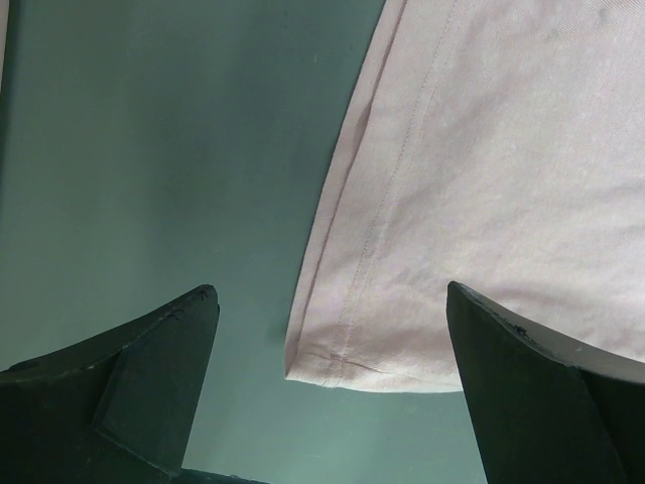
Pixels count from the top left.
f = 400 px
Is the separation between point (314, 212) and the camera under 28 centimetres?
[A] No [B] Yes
[B] Yes

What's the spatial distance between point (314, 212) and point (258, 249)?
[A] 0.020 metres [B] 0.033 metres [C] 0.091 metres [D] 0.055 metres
[B] 0.033 metres

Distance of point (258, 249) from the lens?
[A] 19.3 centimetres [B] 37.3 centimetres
[A] 19.3 centimetres

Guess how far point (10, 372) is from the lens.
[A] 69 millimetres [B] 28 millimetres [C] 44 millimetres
[A] 69 millimetres

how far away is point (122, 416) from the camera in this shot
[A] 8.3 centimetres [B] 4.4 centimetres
[A] 8.3 centimetres

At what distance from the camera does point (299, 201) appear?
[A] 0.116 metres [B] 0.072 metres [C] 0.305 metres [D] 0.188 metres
[D] 0.188 metres

